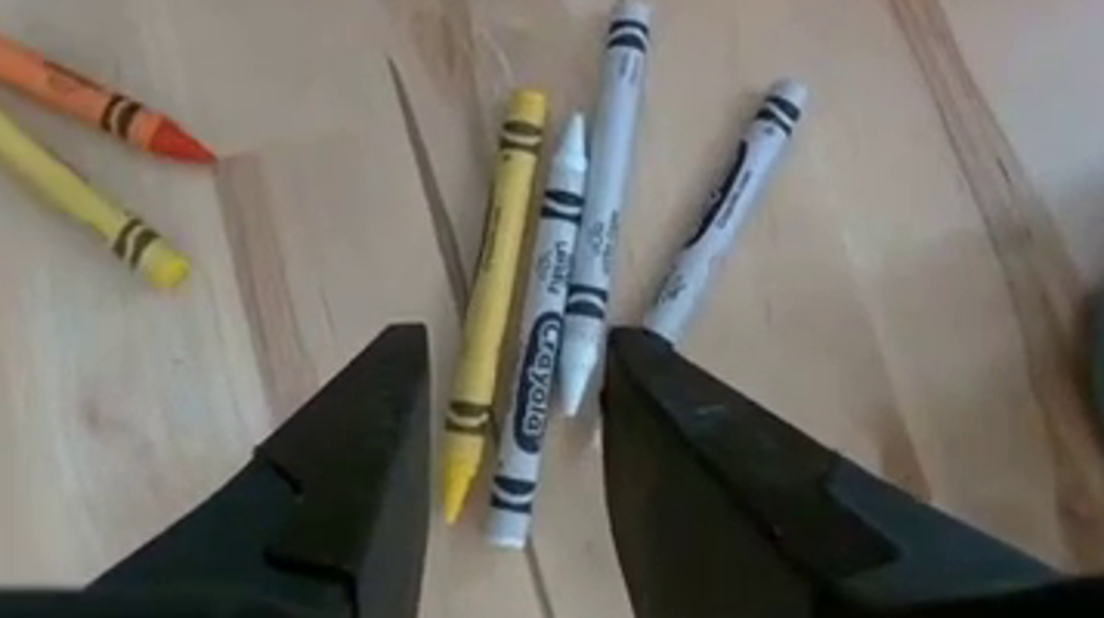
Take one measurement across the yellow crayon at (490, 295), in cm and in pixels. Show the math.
True span ≈ 9.1 cm
Edges: (448, 517), (529, 92)
Span in pixels = √((529 - 448)² + (517 - 92)²) = 433 px
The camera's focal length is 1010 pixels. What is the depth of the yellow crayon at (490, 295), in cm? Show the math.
Depth = focal length · true span / span in pixels = 1010 · 9.1 / 433 = 21.2 cm
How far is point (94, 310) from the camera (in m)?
0.209
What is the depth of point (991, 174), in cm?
23.0
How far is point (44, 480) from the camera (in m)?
0.201
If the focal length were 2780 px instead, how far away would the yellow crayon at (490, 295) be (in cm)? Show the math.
Depth = focal length · true span / span in pixels = 2780 · 9.1 / 433 = 58.4 cm
